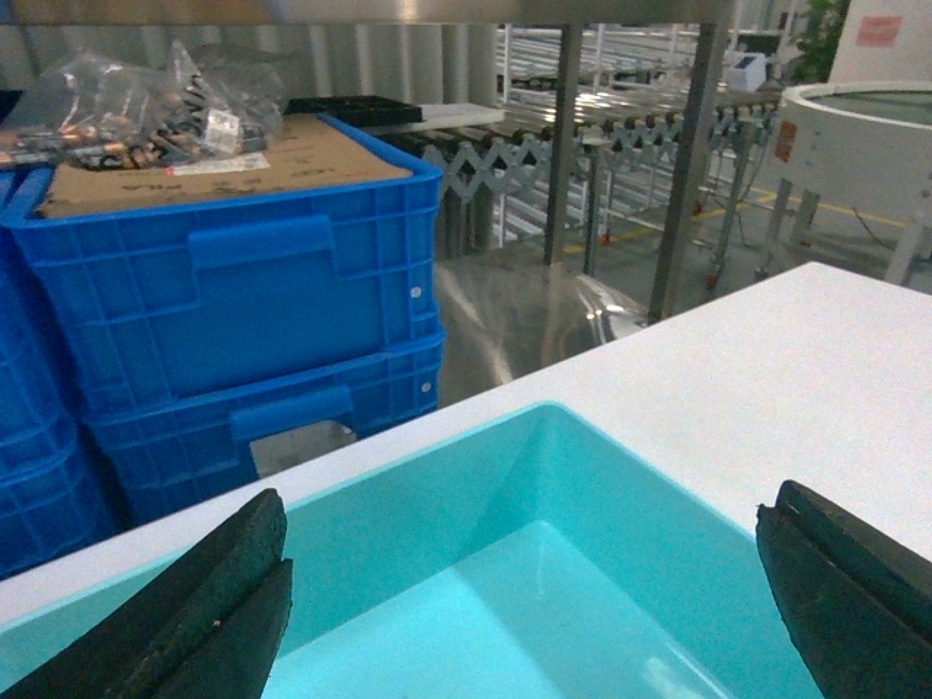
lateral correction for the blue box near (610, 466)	right
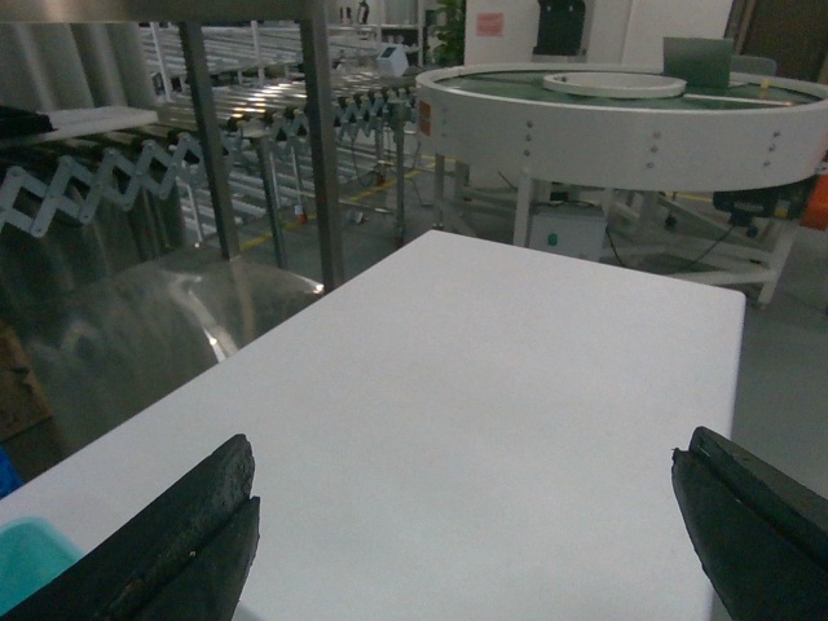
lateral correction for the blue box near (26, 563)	left
